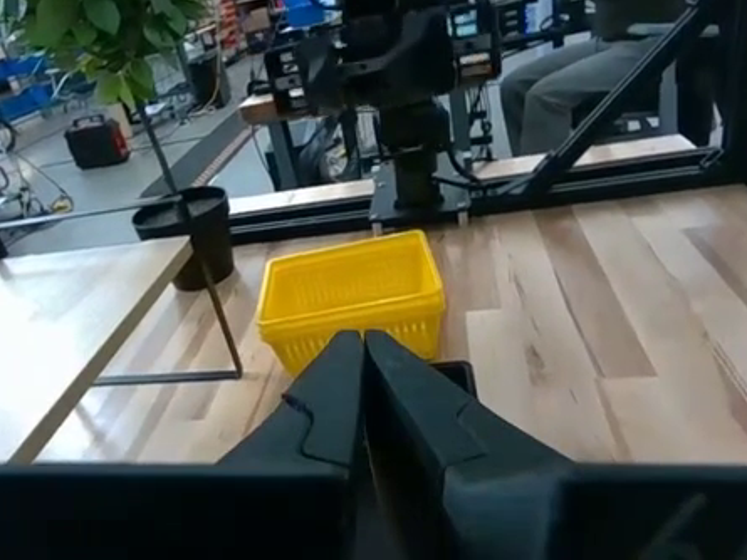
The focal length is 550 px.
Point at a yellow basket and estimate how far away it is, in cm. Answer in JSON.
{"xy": [361, 285], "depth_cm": 53.5}
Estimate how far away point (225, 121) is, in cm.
528.5
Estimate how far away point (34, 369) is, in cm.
31.6
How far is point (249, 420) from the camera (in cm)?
45.5
